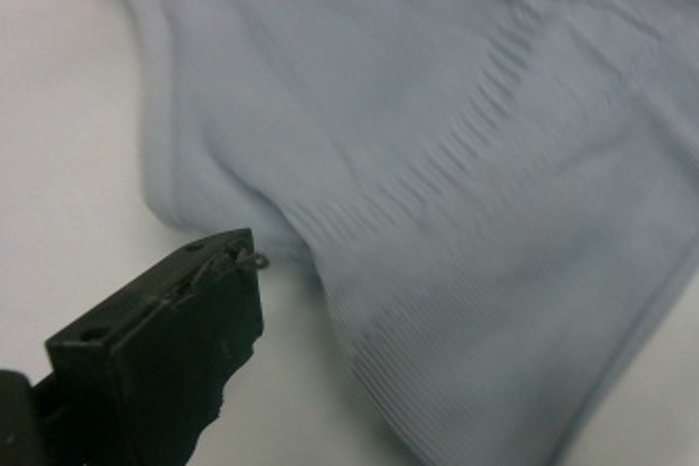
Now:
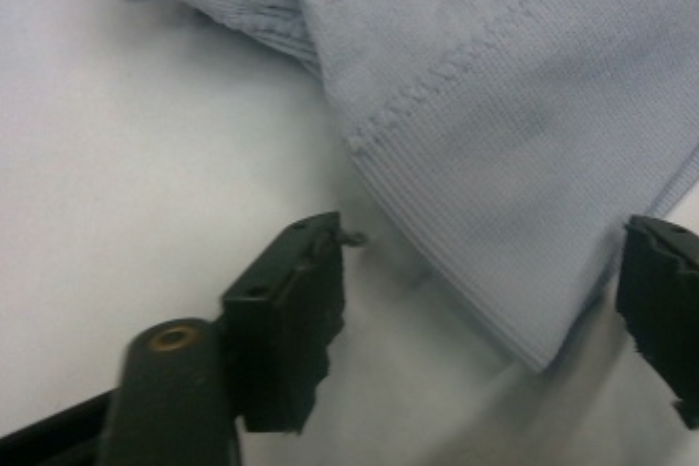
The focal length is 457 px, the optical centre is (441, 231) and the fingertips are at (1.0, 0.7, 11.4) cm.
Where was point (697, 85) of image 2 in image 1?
[630, 269]
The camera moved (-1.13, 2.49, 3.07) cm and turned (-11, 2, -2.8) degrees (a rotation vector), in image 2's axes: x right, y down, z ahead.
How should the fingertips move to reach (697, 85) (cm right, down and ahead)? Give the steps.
Same point in image 1: (630, 269)
Lens distortion: small
Corrected for the turn = (630, 269) rotated by (11, -2, 2.8) degrees = (612, 190)
Disparity in y = 190 - 85 = 105 px
Pixels from centre = 190 - 231 = -41 px
Depth = (focal length * move down - pixels from centre * move ahead) / disparity = (457 * 2.49 - (-41) * 3.07) / 105 = (1137.93 - (-125.87)) / 105 = 1263.8 / 105 = 12.0 cm
Right of the camera = (x - centre x) * depth / focal length = (697 - 441) * 12.0 / 457 = 6.7 cm
Down from the camera = (y - centre y) * depth / focal length = (85 - 231) * 12.0 / 457 = -3.8 cm
From the fingertips = (right, down, depth) - fingertips = (6.7, -3.8, 12.0) - (1.0, 0.7, 11.4) = (5.7, -4.5, 0.6) cm
Between the fingers? no
